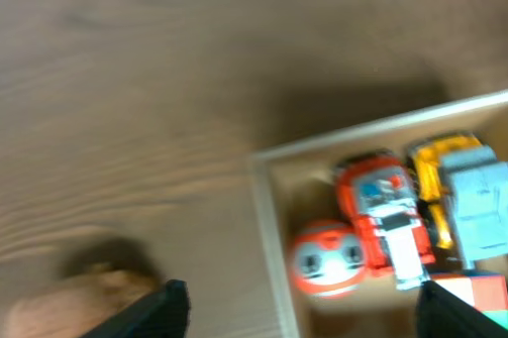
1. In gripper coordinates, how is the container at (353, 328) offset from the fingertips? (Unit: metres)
right 0.051, then down 0.174, then forward 0.134
